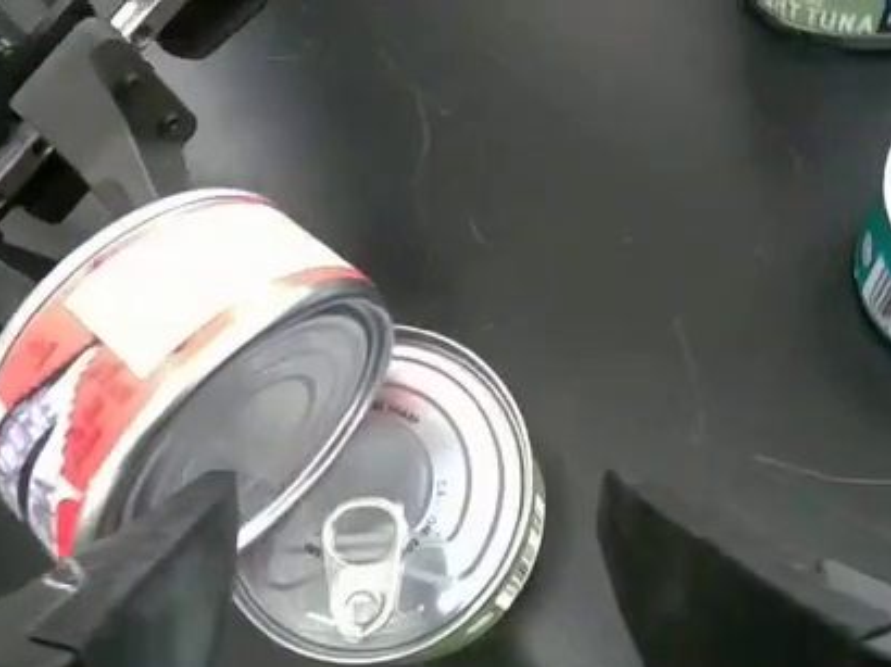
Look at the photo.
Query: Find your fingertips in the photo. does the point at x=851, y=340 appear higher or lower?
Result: Higher.
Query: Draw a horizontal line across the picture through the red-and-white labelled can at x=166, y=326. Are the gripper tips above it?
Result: No.
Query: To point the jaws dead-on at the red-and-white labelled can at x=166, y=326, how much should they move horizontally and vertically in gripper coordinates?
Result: 1.6 inches to the left, 1.0 inches up.
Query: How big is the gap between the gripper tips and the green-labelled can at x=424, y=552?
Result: 2.2 inches.
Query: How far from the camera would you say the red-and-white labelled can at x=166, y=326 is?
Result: 4.3 inches.
